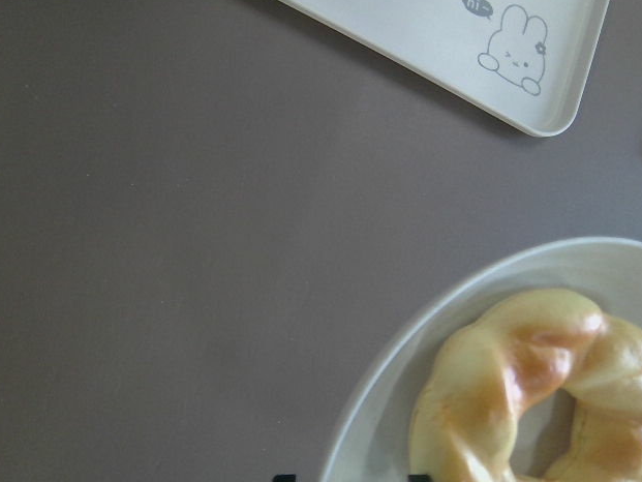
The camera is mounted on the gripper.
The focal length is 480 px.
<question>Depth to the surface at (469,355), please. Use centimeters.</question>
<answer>18.3</answer>
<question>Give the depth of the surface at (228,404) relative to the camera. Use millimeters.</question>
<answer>302</answer>
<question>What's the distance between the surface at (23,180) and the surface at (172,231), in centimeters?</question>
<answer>8.7</answer>
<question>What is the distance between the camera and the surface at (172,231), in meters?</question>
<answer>0.298</answer>
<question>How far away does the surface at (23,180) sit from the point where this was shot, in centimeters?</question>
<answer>27.6</answer>
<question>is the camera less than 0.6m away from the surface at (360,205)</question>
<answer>yes</answer>
